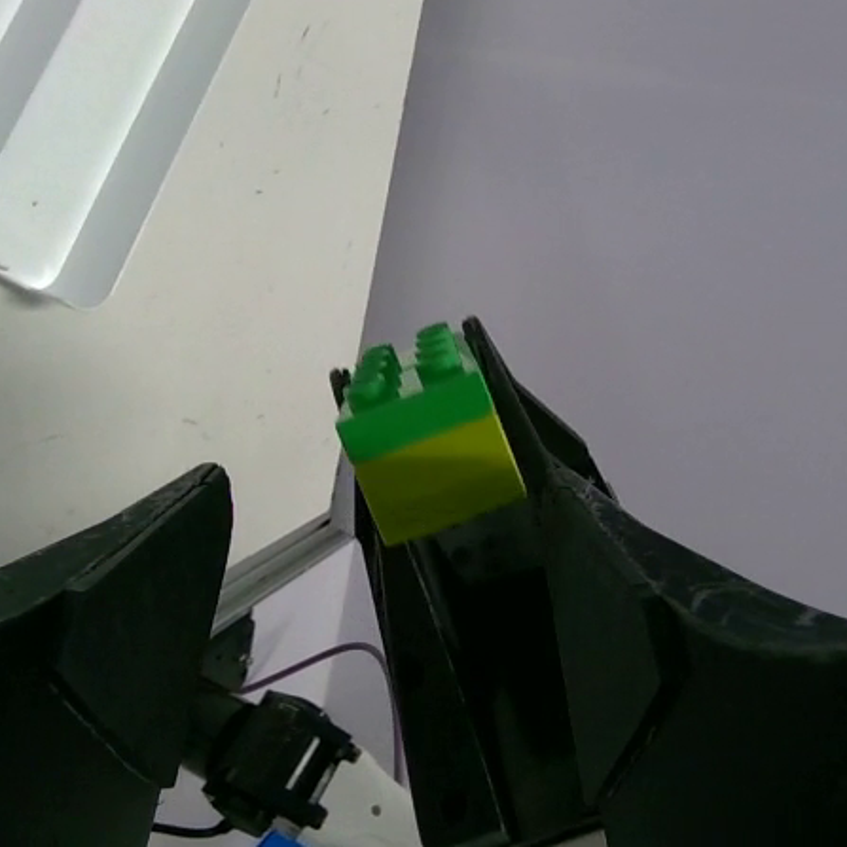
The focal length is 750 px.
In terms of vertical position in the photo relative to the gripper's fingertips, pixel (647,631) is further down.
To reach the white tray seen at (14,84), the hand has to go left.
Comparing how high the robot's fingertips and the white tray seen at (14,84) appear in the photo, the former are lower.
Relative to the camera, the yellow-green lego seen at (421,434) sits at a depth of 15 centimetres.
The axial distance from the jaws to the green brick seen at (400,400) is 1 centimetre.
